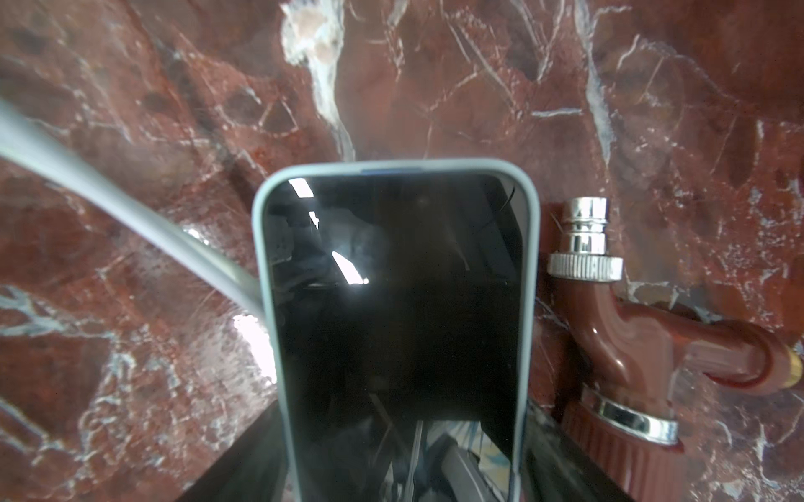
how should u move the fingers to reach the brown tap (side, height, depth)
Options: 9 cm right; 1 cm up; 1 cm forward | 9 cm left; 1 cm up; 1 cm forward
9 cm right; 1 cm up; 1 cm forward

